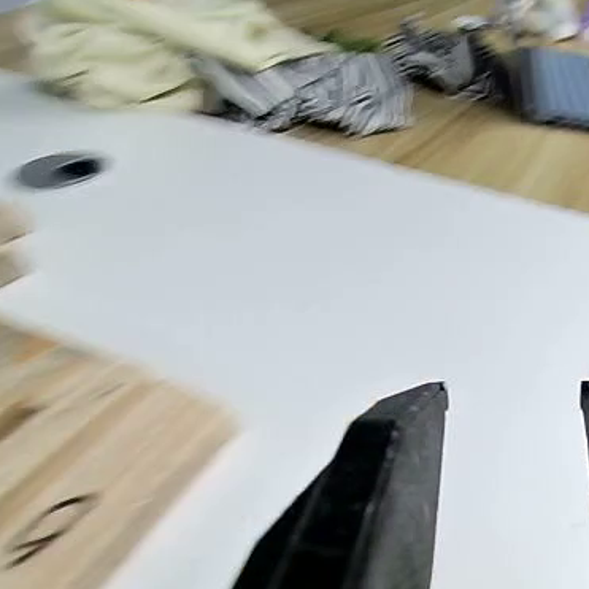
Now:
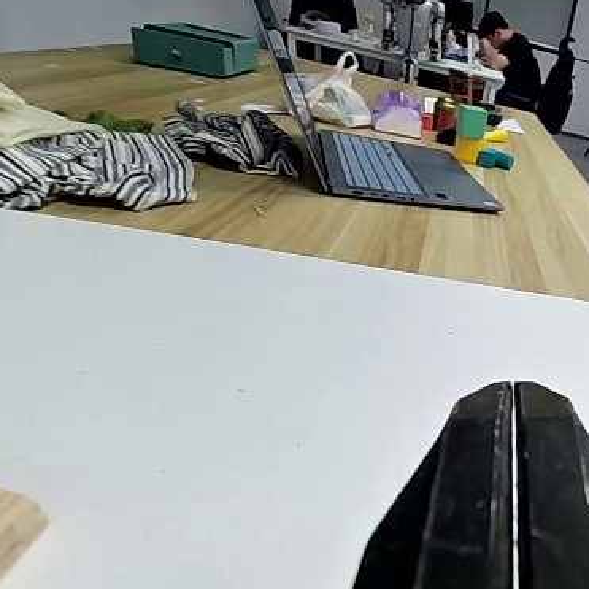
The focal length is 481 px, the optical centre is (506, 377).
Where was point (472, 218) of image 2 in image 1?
out of view
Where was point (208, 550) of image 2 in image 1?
hidden
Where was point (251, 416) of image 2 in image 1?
[445, 353]
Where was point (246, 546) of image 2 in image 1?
hidden
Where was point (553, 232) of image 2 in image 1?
out of view
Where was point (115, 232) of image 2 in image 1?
[347, 159]
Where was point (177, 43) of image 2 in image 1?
out of view
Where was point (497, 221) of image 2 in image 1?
out of view
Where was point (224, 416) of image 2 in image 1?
[424, 350]
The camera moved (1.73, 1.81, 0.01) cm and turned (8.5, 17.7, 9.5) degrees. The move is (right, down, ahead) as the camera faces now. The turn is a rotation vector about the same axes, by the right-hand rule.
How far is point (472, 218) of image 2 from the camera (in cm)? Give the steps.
Match in image 1: out of view, so can't triangulate
Estimated depth ~ 63.3 cm
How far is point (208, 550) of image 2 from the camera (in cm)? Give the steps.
Match in image 1: hidden, so can't triangulate
Estimated depth ~ 18.9 cm
